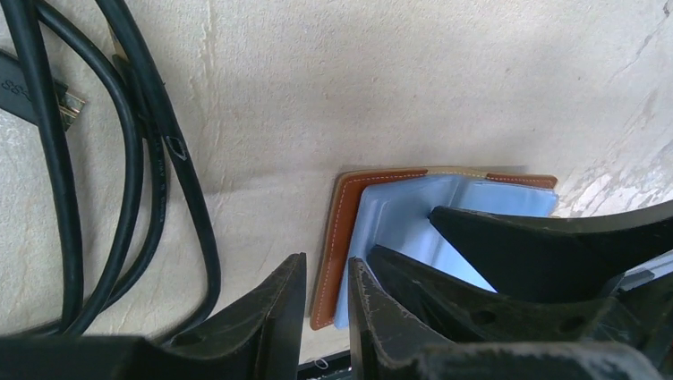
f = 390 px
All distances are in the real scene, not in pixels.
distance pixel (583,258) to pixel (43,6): 209 millimeters
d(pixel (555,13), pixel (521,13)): 26 millimeters
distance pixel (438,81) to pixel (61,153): 159 millimeters
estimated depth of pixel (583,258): 160 millimeters
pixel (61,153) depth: 121 millimeters
